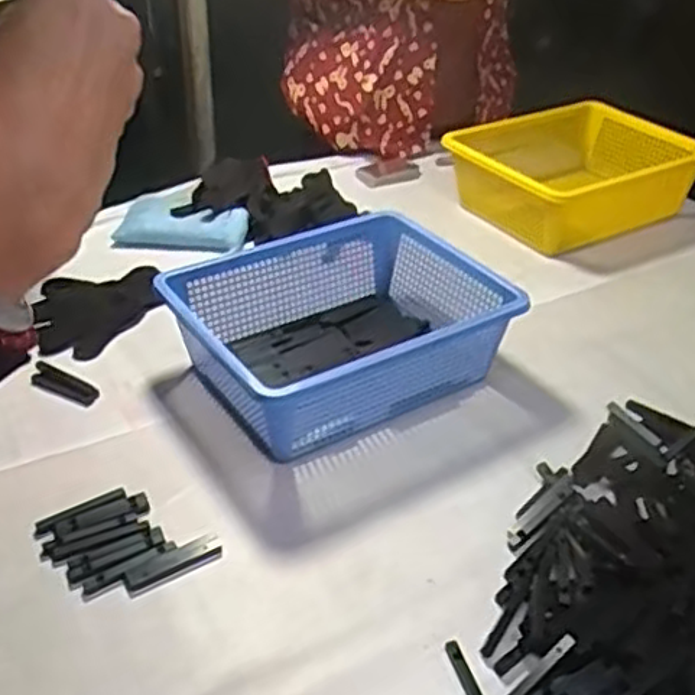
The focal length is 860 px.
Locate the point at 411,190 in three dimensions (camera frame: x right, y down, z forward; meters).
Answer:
(0.101, -0.251, 1.361)

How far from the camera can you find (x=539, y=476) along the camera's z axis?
78.0 cm

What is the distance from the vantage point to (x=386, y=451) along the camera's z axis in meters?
0.822

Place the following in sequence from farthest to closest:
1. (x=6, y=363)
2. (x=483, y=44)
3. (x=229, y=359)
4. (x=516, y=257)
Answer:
(x=483, y=44) > (x=516, y=257) > (x=229, y=359) > (x=6, y=363)

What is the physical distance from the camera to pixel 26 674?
0.599m

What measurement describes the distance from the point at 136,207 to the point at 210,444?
538 millimetres

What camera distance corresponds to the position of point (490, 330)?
2.765ft

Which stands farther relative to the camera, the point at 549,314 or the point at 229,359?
the point at 549,314

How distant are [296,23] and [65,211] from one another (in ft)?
4.229

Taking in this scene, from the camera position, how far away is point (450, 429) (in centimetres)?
84.4

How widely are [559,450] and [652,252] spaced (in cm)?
51.6

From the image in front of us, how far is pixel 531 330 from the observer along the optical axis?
0.985 m

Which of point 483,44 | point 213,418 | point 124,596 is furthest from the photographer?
point 483,44

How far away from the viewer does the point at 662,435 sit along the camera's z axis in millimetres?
830

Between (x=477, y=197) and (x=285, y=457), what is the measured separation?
0.715 m

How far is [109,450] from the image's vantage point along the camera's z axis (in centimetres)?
80.2

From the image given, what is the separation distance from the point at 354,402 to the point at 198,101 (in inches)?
28.31

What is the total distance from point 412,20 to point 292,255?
606mm

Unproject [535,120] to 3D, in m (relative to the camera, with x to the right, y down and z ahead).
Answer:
(0.310, -0.374, 1.406)

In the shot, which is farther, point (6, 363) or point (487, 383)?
point (487, 383)

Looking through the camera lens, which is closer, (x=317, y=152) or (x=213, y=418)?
(x=213, y=418)

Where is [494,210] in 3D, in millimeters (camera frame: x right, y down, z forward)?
(232, -216, 1344)

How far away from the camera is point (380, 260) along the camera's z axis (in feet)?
3.373
